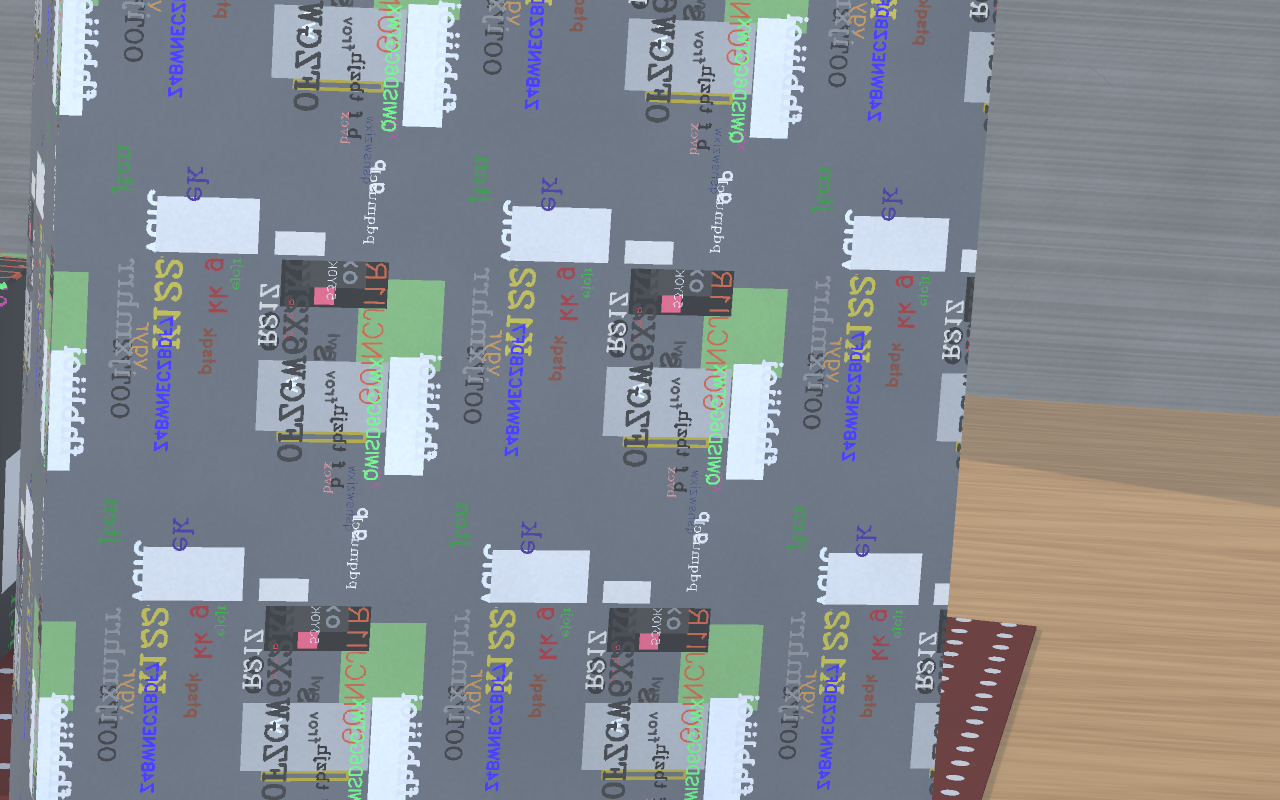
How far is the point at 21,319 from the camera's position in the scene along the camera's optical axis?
0.91 metres

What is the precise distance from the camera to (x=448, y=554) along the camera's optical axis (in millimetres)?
680

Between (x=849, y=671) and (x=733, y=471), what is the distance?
0.04m

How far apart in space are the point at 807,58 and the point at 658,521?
83mm

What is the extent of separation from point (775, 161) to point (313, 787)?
5.22 inches

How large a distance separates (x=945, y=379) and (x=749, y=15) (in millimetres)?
73

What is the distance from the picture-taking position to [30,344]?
704mm

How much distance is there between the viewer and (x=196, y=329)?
663mm

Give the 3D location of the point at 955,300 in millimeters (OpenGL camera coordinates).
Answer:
(54, 17, -690)

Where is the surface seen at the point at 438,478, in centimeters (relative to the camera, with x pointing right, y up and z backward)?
(-3.4, -1.3, -67.7)

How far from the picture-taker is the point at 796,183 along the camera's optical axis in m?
0.68

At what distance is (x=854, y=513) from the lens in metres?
0.69

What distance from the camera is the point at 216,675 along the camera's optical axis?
2.218ft

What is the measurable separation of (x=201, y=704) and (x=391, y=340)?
7.0 cm

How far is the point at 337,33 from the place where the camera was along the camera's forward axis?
65.7 centimetres

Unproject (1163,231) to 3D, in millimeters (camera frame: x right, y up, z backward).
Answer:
(183, 59, -1400)

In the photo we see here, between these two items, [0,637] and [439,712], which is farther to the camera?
[0,637]

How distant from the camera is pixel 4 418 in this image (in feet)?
2.96

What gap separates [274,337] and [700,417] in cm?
7.5

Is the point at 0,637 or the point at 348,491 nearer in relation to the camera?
the point at 348,491

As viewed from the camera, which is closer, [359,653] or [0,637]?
[359,653]
